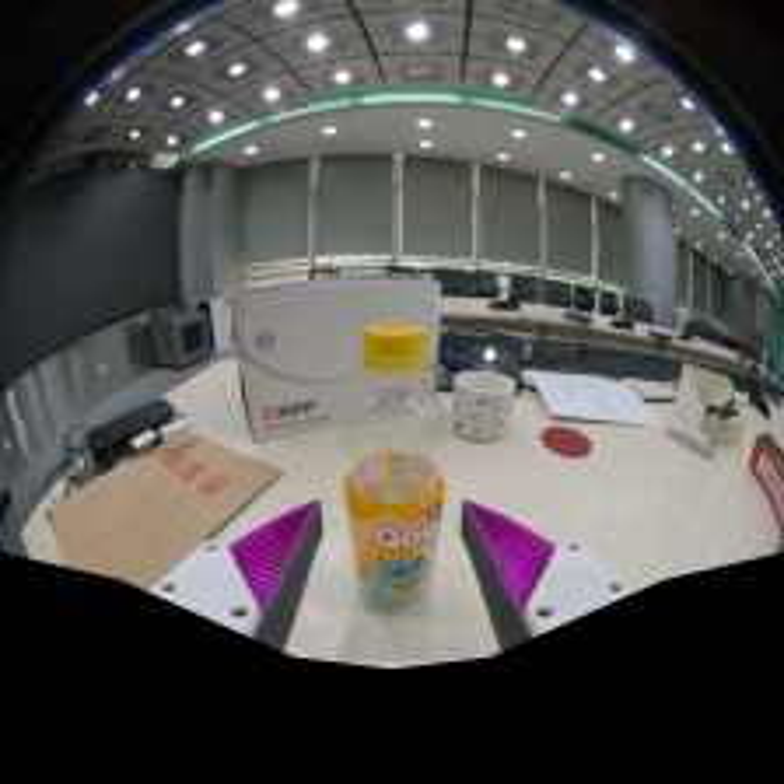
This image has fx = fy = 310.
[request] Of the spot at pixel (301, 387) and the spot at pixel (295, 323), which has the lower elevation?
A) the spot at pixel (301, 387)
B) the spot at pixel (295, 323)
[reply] A)
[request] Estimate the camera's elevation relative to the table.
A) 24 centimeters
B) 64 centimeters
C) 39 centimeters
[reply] A)
